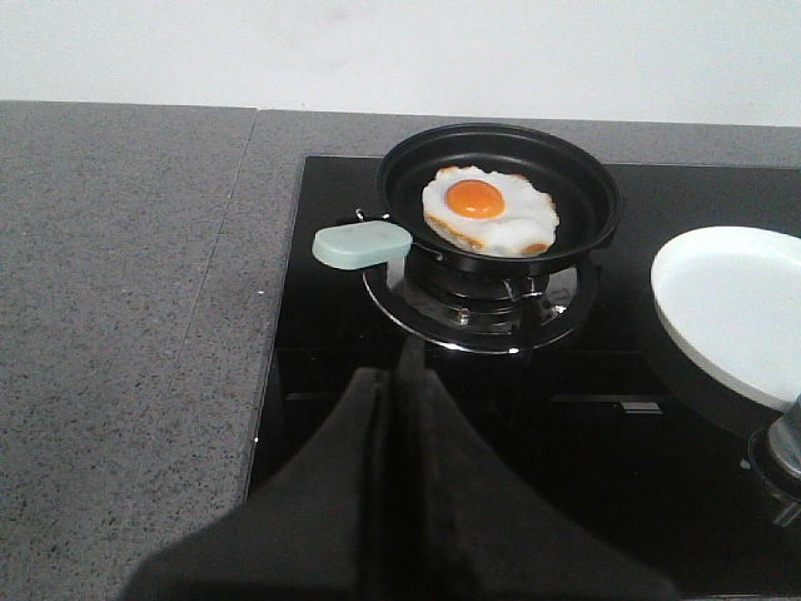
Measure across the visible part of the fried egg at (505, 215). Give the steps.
Actual size ≈ 9.1 cm
Edges: (422, 200), (556, 225)
Apparent size = sqrt((556 - 422)^2 + (225 - 200)^2) = 136 px
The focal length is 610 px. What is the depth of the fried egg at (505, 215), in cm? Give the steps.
Distance = focal length * actual size / apparent size = 610 * 9.1 / 136 = 40.8 cm
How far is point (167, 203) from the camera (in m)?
0.526
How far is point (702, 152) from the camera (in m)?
0.641
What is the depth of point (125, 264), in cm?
46.5
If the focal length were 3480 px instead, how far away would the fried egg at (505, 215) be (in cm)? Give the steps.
Distance = focal length * actual size / apparent size = 3480 * 9.1 / 136 = 232.9 cm
